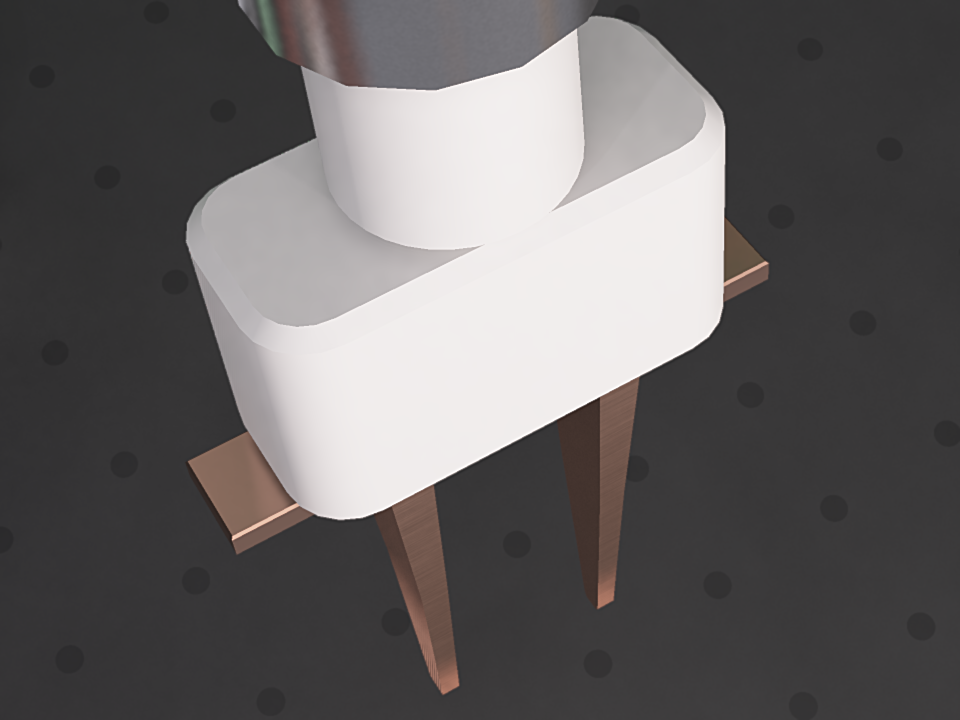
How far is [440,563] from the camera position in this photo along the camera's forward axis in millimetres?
429

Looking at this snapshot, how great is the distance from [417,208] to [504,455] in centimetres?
35.1

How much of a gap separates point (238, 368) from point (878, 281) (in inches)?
15.11

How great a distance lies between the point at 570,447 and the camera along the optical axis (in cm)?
44.8

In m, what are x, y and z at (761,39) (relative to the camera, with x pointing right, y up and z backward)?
(0.104, 0.118, -0.732)

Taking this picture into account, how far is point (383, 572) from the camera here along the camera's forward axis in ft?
2.182

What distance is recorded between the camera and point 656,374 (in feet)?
2.258

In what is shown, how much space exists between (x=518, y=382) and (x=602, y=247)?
0.032 m

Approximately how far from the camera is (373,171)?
0.329m

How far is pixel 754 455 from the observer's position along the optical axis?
26.72 inches

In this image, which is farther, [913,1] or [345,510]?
[913,1]

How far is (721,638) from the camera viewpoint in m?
0.658

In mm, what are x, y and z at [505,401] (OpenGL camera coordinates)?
(5, -8, -374)

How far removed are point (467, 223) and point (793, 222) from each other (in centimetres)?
39.0

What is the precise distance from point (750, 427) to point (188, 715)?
212 mm

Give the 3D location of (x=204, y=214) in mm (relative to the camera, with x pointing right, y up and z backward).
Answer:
(-49, 26, -354)

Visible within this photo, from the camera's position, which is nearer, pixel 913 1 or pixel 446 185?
pixel 446 185

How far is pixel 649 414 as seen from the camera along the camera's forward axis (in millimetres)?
684

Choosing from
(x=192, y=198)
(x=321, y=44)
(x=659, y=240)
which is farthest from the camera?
(x=192, y=198)

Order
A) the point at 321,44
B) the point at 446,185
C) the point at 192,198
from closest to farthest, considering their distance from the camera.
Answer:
1. the point at 321,44
2. the point at 446,185
3. the point at 192,198

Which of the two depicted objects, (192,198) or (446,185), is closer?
(446,185)

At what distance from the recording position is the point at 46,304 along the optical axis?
2.288 ft

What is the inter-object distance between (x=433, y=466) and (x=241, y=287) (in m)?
0.057
